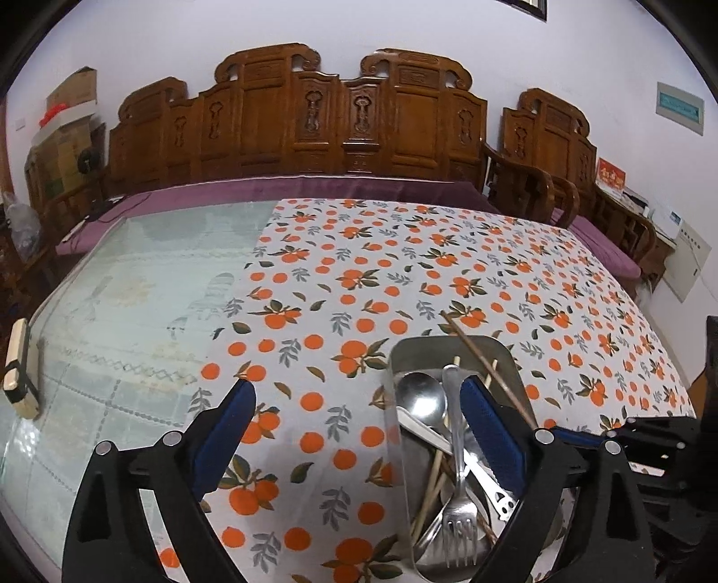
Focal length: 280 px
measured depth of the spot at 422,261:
43 cm.
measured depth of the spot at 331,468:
20 cm.
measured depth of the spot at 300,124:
102 cm.
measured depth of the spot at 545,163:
107 cm.
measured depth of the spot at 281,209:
56 cm.
